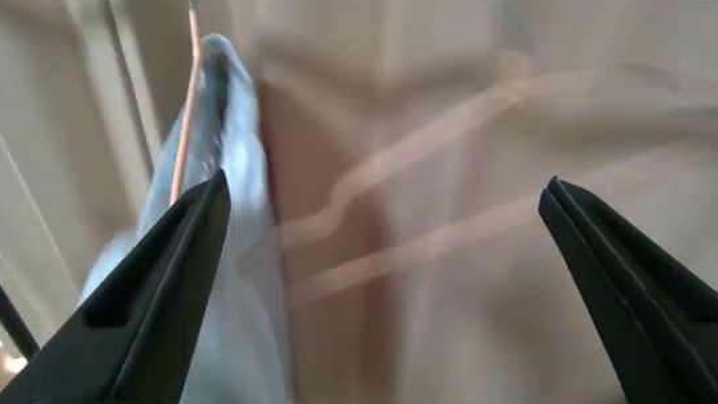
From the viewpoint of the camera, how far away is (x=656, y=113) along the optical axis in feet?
1.36

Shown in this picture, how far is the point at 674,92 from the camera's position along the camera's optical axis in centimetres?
39.9

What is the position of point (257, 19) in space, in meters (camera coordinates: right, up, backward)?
(-0.097, 0.174, -0.415)

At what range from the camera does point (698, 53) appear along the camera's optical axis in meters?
0.37

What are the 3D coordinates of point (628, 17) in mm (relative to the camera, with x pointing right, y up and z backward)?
(228, 156, -369)

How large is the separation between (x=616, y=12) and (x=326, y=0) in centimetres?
24.9

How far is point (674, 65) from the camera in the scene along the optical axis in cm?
38.4

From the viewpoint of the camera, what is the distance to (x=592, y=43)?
389 millimetres

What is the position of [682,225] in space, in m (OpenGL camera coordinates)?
(0.362, -0.026, -0.482)

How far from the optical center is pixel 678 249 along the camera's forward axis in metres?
0.50

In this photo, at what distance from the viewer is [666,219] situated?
483 millimetres

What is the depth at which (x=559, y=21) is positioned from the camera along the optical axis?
383 mm

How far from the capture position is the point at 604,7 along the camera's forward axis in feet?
1.21
